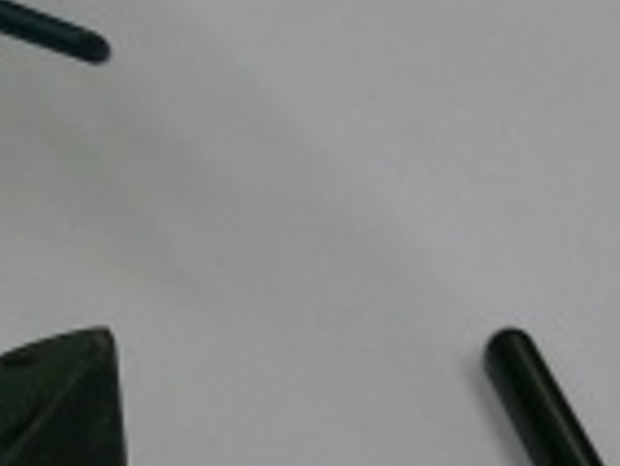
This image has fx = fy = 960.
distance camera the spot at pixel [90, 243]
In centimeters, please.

Approximately 22.4 cm.

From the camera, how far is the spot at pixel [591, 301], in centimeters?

Maybe 23.1 cm.

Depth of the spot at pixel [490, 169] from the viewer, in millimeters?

Maybe 268 mm.

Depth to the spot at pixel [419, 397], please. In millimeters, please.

About 201 mm from the camera.

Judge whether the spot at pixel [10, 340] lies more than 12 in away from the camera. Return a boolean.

False

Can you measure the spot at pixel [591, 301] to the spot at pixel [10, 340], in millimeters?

approx 134 mm

